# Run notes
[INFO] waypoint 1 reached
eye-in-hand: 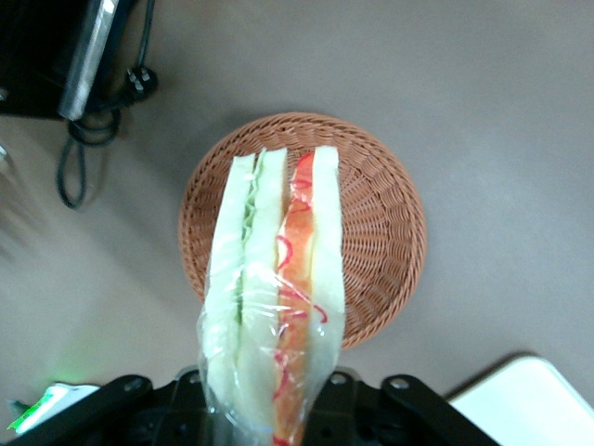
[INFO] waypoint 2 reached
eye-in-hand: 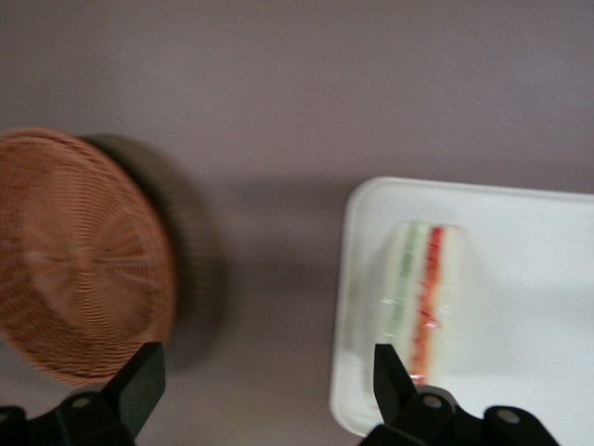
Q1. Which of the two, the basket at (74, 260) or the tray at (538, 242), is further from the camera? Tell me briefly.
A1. The basket.

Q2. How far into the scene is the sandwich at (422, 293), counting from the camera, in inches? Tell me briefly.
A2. 12.5 in or so.

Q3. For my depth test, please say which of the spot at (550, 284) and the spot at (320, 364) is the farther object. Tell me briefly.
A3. The spot at (320, 364).

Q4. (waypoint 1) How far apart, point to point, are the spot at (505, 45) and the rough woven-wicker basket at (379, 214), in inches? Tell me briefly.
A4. Roughly 9.0 in.

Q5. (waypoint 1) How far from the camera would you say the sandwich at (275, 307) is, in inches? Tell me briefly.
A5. 4.2 in from the camera.

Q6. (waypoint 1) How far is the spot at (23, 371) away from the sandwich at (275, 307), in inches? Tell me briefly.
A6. Looks like 28.1 in.

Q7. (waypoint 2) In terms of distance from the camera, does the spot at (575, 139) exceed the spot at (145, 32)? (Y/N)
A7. N

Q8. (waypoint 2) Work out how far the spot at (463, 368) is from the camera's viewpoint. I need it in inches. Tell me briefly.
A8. About 12.8 in from the camera.

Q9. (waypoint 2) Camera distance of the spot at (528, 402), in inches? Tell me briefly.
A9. About 12.4 in.

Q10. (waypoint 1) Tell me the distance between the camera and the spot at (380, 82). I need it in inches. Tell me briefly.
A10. Close to 16.7 in.

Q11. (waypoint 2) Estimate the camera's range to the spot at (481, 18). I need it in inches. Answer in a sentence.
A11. It's roughly 10.3 in from the lens.

